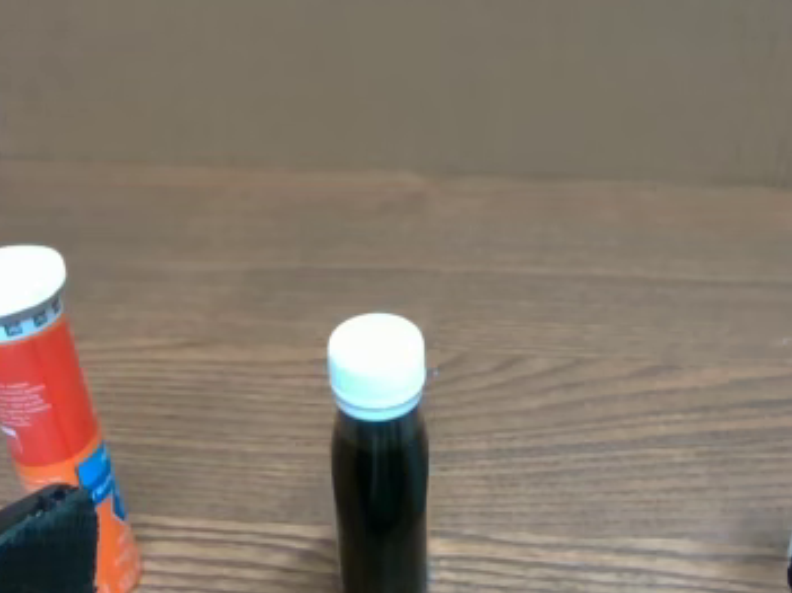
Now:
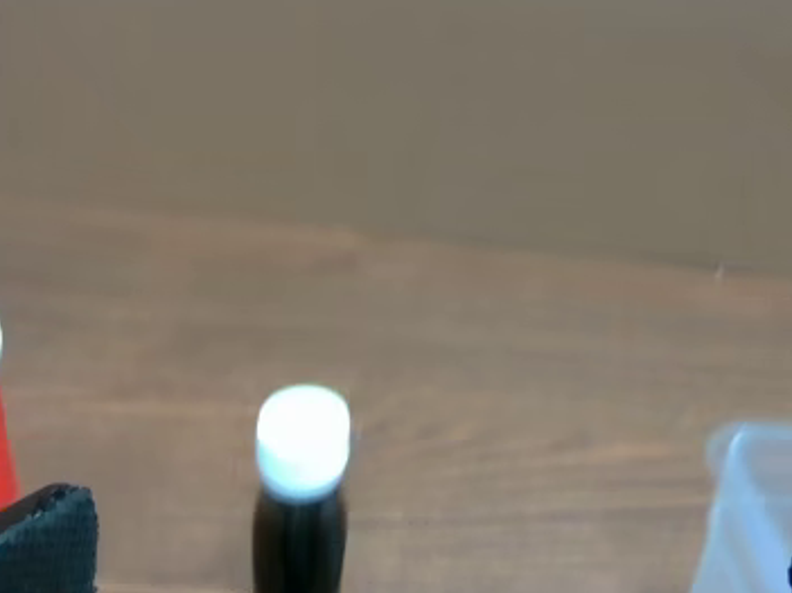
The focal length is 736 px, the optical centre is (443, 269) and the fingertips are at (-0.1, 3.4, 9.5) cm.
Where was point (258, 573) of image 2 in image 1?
[339, 501]
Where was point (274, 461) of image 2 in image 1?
[348, 382]
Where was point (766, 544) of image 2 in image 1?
out of view
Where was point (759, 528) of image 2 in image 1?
out of view
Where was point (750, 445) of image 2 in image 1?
out of view
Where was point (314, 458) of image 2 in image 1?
[389, 379]
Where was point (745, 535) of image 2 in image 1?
out of view
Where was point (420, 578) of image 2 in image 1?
[508, 507]
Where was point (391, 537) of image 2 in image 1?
[476, 467]
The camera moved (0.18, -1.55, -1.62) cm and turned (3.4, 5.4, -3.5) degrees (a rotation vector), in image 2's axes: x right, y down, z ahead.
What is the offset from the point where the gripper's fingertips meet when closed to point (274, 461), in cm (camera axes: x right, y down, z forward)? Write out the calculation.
In image 1: (348, 382)
Lens distortion: small
Corrected for the turn = (348, 382) rotated by (-3.4, -5.4, 3.5) degrees = (267, 421)
Disparity in y = 421 - 461 = -40 px
Pixels from centre = 421 - 269 = 152 px
Depth = (focal length · move down - pixels from centre · move ahead) / disparity = (736 · (-1.55) - 152 · (-1.62)) / (-40) = (-1140.8 - (-246.24)) / (-40) = -894.56 / (-40) = 22.4 cm
Right of the camera = (x - centre x) · depth / focal length = (274 - 443) · 22.4 / 736 = -5.1 cm
Down from the camera = (y - centre y) · depth / focal length = (461 - 269) · 22.4 / 736 = 5.8 cm
From the fingertips = (right, down, depth) - fingertips = (-5.1, 5.8, 22.4) - (-0.1, 3.4, 9.5) = (-5.0, 2.4, 12.9) cm
Would the fingertips close on that exact spot? no
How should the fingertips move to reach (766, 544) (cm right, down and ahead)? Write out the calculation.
In image 1: out of view, so can't triangulate
Estimated depth ≈ 23.6 cm
Right of the camera = (x - centre x) · depth / focal length = (766 - 443) · 23.6 / 736 = 10.4 cm
Down from the camera = (y - centre y) · depth / focal length = (544 - 269) · 23.6 / 736 = 8.8 cm
From the fingertips = (right, down, depth) - fingertips = (10.4, 8.8, 23.6) - (-0.1, 3.4, 9.5) = (10.5, 5.4, 14.1) cm
Would the fingertips close on that exact spot? no
